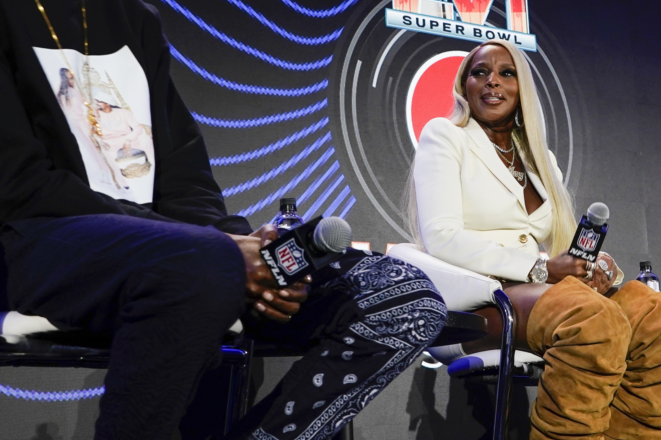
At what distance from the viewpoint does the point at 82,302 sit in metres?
1.33

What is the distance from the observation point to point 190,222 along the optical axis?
1.72 metres

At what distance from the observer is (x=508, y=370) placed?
1897mm

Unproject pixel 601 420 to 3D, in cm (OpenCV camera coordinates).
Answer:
(54, 40, 186)

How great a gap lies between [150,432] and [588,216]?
1.07 metres

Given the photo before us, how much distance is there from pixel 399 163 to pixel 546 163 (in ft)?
2.67

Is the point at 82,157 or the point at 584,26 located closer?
the point at 82,157

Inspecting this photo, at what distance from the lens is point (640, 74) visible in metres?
3.88

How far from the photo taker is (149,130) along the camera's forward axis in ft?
5.78

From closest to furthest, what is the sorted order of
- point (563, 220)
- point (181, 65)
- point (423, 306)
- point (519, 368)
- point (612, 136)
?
point (423, 306) < point (519, 368) < point (563, 220) < point (181, 65) < point (612, 136)

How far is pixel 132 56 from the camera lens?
1.83 metres

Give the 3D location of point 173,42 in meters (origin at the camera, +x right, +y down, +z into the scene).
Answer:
(-0.48, -0.55, 2.99)

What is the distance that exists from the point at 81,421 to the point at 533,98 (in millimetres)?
1526

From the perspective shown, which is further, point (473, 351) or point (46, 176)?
point (473, 351)

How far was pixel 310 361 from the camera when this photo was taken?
1.49 metres

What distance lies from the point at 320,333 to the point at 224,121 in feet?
5.30

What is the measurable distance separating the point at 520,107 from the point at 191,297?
159 cm

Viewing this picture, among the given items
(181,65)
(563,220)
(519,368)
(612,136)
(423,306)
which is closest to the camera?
(423,306)

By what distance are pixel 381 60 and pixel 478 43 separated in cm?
44

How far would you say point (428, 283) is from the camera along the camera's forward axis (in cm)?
158

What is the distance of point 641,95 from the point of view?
3.85 metres

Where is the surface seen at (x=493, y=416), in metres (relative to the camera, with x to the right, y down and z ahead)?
(0.54, 0.65, 3.07)
